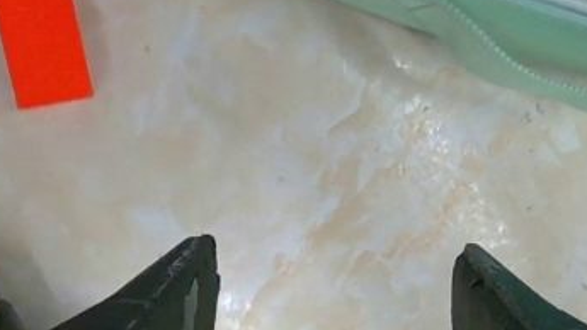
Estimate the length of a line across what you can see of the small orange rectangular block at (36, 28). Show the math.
Real size ≈ 2.5 cm
Edge pixels: (2, 37), (78, 19)
Apparent size = √((78 − 2)² + (37 − 19)²) = 78 px
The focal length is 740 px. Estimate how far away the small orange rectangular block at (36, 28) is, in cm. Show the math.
Distance from the camera = focal length × real size ÷ apparent size = 740 × 2.5 ÷ 78 = 23.7 cm
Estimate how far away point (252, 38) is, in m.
0.290
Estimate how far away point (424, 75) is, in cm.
31.4
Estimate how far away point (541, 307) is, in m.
0.108
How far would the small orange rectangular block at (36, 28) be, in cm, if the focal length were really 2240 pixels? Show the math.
Distance from the camera = focal length × real size ÷ apparent size = 2240 × 2.5 ÷ 78 = 71.8 cm
